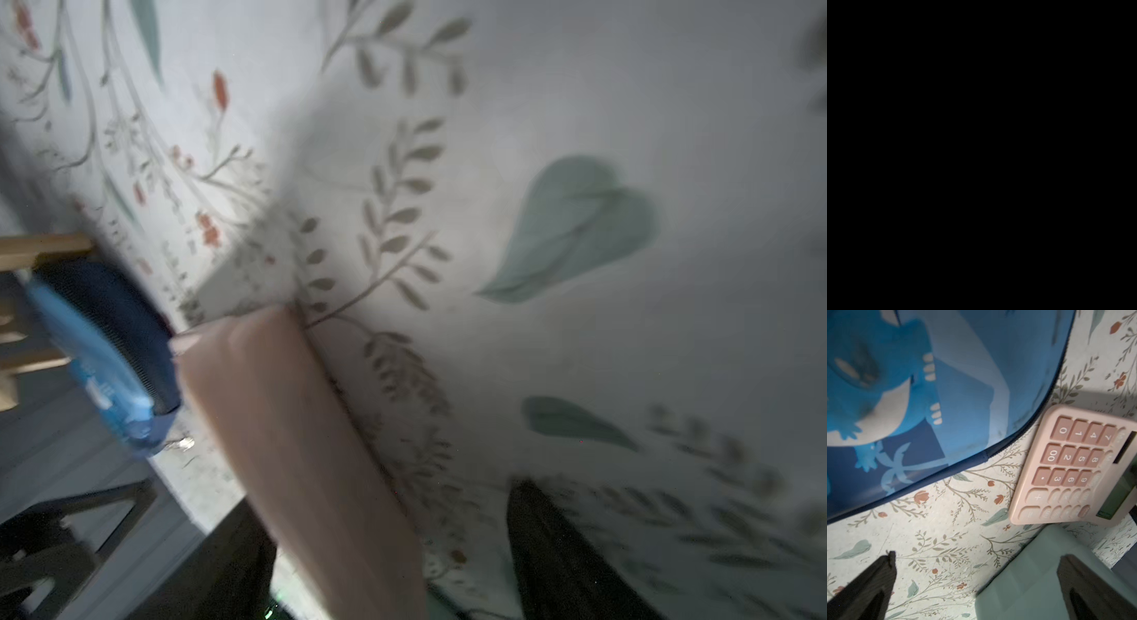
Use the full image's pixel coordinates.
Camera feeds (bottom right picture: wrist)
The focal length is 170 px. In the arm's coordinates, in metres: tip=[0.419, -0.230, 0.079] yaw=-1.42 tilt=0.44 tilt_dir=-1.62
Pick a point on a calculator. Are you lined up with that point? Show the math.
Calculator: at (1089, 469)
Spot straight below the gripper: (942, 492)
Gap right in the picture ≈ 0.134 m
Gap up in the picture ≈ 0.003 m
Picture right, in the arm's axes = (cos(yaw), sin(yaw)) = (cos(-1.42), sin(-1.42)) = (0.150, -0.989)
Picture up, in the arm's axes = (-sin(yaw), cos(yaw)) = (0.989, 0.150)
Move = gap right · picture right + gap up · picture up = 0.134 · (0.150, -0.989) + 0.003 · (0.989, 0.150) = (0.023, -0.132) m
Target = tip + move = (0.419, -0.230) + (0.023, -0.132) = (0.442, -0.362) m
Length of the move = √(0.023² + (-0.132)²) = 0.134 m
Lined up (within 0.02 m)? 0.134 ≥ 0.02, so no
